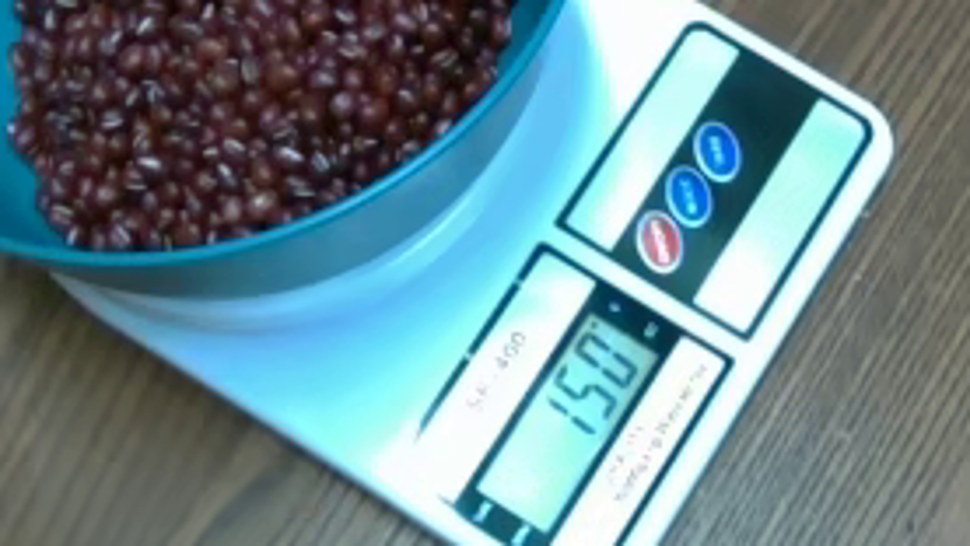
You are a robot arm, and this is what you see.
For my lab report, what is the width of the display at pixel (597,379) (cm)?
2.0 cm
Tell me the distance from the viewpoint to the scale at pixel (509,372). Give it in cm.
27.7 cm
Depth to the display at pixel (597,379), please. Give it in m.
0.276 m
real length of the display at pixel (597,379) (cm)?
5.0 cm
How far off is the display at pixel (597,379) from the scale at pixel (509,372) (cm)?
2.1 cm
